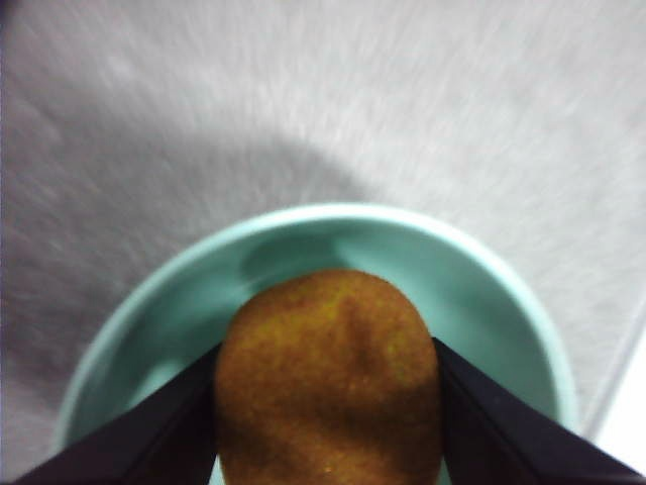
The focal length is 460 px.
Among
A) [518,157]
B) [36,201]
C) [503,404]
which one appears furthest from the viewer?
[518,157]

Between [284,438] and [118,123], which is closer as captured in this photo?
[284,438]

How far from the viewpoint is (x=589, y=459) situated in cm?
7.0

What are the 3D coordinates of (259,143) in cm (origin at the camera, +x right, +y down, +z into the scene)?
(-2.4, -3.4, 15.5)

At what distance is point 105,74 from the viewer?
14.6 cm

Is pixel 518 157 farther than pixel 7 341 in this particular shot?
Yes

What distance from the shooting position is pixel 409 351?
0.095 meters

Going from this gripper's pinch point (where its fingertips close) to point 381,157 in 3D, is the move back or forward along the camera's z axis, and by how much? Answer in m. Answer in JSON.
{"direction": "forward", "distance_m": 0.040}

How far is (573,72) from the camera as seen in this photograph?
0.176 metres

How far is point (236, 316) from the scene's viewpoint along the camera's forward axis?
0.102m

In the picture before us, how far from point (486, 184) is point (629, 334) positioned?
8.9 centimetres

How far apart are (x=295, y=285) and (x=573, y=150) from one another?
0.134 meters

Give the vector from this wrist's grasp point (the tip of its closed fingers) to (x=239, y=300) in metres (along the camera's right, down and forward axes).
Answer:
(-0.030, -0.011, 0.022)

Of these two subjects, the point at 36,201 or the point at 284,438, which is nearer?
the point at 284,438

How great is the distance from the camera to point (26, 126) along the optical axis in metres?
0.142

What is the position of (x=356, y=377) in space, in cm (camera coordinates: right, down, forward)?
(0.5, 2.7, 9.1)

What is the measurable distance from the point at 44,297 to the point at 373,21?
142 mm

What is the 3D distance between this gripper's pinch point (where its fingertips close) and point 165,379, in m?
0.058

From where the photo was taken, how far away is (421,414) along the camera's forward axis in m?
0.092

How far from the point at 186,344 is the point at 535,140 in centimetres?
14.5

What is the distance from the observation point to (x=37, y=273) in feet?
0.473

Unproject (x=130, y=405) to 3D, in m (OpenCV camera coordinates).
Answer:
(-0.059, 0.048, 0.135)

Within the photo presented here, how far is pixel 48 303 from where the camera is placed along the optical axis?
14.5 cm

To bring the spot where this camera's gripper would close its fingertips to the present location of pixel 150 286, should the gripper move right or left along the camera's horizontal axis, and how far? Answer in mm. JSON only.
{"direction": "left", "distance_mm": 47}

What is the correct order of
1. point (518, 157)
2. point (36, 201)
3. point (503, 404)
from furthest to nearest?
point (518, 157) > point (36, 201) > point (503, 404)

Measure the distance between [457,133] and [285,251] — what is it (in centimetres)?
8.3

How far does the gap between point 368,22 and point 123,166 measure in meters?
0.096
